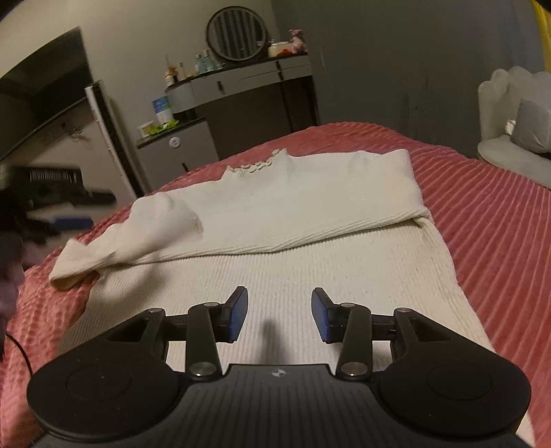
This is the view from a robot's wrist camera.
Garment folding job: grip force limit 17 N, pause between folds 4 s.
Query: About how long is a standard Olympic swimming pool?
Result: An Olympic swimming pool is 50 metres long.
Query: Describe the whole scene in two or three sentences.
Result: A pale long-sleeved top is spread out on a reddish-pink fabric surface, with one sleeve bunched up at the left. A black gripper is in the foreground, and part of another dark robot arm shows at the left edge. Behind are grey furniture with a round mirror and a seat with a grey cushion.
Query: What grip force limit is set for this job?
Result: 17 N
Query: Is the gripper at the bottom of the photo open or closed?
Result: The gripper is open.
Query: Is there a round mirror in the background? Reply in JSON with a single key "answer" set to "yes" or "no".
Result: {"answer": "yes"}
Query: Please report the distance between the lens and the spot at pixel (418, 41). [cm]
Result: 75.2 cm
